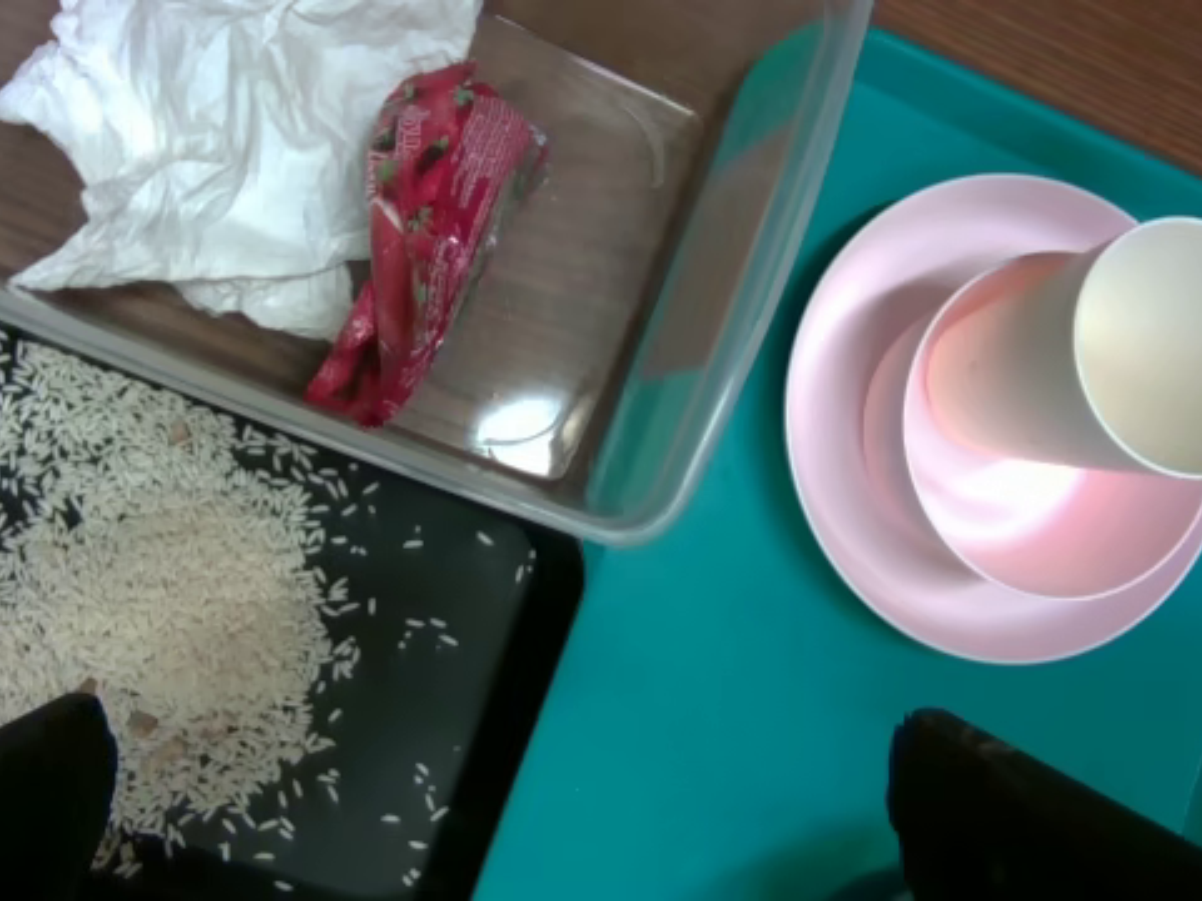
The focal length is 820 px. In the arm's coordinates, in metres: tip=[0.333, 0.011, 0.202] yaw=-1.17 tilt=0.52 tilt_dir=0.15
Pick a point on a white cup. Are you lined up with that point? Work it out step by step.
White cup: at (1123, 366)
Where the gripper would land: (425, 568)
Error right in the image ≈ 0.223 m
Error up in the image ≈ 0.071 m
Image right, in the arm's axes = (cos(yaw), sin(yaw)) = (cos(-1.17), sin(-1.17)) = (0.390, -0.921)
Image up, in the arm's axes = (-sin(yaw), cos(yaw)) = (0.921, 0.390)
Move = error right × image right + error up × image up = 0.223 × (0.390, -0.921) + 0.071 × (0.921, 0.390) = (0.152, -0.178) m
Goal = tip + move = (0.333, 0.011) + (0.152, -0.178) = (0.485, -0.167) m
Length of the move = √(0.152² + (-0.178)²) = 0.234 m
Lined up (within 0.02 m)? 0.234 ≥ 0.02, so no
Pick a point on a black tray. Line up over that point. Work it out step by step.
Black tray: at (439, 709)
Where the gripper would land: (425, 568)
Error right in the image ≈ 0.006 m
Error up in the image ≈ -0.052 m
Image right, in the arm's axes = (cos(yaw), sin(yaw)) = (cos(-1.17), sin(-1.17)) = (0.390, -0.921)
Image up, in the arm's axes = (-sin(yaw), cos(yaw)) = (0.921, 0.390)
Move = error right × image right + error up × image up = 0.006 × (0.390, -0.921) + (-0.052) × (0.921, 0.390) = (-0.046, -0.026) m
Goal = tip + move = (0.333, 0.011) + (-0.046, -0.026) = (0.287, -0.015) m
Length of the move = √((-0.046)² + (-0.026)²) = 0.053 m
Lined up already (within 0.02 m)? 0.053 ≥ 0.02, so no
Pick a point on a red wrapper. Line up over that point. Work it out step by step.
Red wrapper: at (457, 146)
Where the gripper would land: (425, 568)
Error right in the image ≈ 0.006 m
Error up in the image ≈ 0.140 m
Image right, in the arm's axes = (cos(yaw), sin(yaw)) = (cos(-1.17), sin(-1.17)) = (0.390, -0.921)
Image up, in the arm's axes = (-sin(yaw), cos(yaw)) = (0.921, 0.390)
Move = error right × image right + error up × image up = 0.006 × (0.390, -0.921) + 0.140 × (0.921, 0.390) = (0.131, 0.049) m
Goal = tip + move = (0.333, 0.011) + (0.131, 0.049) = (0.464, 0.060) m
Length of the move = √(0.131² + 0.049²) = 0.140 m
Lined up already (within 0.02 m)? 0.140 ≥ 0.02, so no
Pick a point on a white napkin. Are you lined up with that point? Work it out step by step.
White napkin: at (199, 98)
Where the gripper would land: (425, 568)
Error right in the image ≈ -0.077 m
Error up in the image ≈ 0.155 m
Image right, in the arm's axes = (cos(yaw), sin(yaw)) = (cos(-1.17), sin(-1.17)) = (0.390, -0.921)
Image up, in the arm's axes = (-sin(yaw), cos(yaw)) = (0.921, 0.390)
Move = error right × image right + error up × image up = -0.077 × (0.390, -0.921) + 0.155 × (0.921, 0.390) = (0.113, 0.131) m
Goal = tip + move = (0.333, 0.011) + (0.113, 0.131) = (0.446, 0.142) m
Length of the move = √(0.113² + 0.131²) = 0.173 m
Lined up (within 0.02 m)? 0.173 ≥ 0.02, so no
